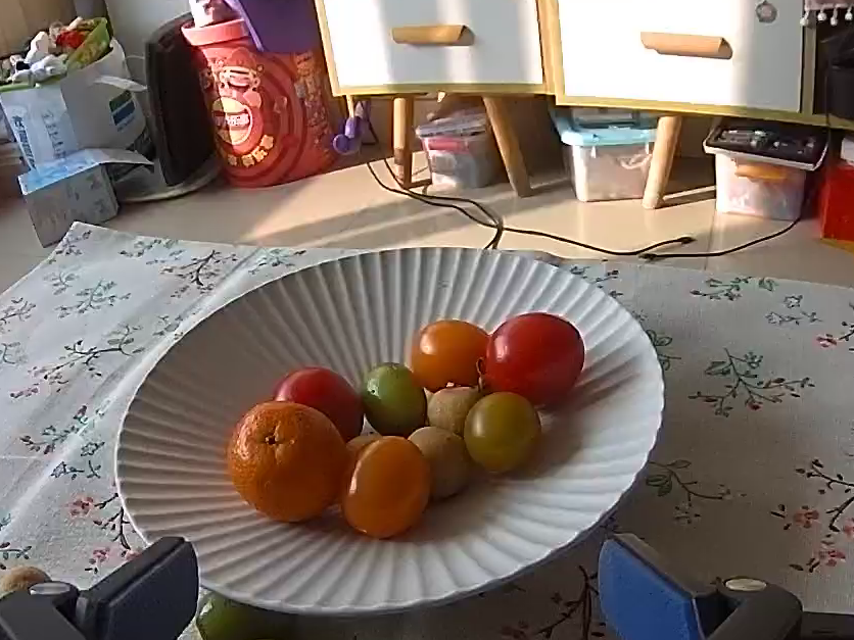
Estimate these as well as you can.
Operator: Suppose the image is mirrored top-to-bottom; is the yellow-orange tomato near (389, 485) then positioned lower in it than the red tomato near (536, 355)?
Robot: no
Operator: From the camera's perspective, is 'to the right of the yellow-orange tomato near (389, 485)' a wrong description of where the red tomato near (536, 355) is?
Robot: no
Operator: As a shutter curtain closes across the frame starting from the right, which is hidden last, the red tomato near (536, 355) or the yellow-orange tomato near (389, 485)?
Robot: the yellow-orange tomato
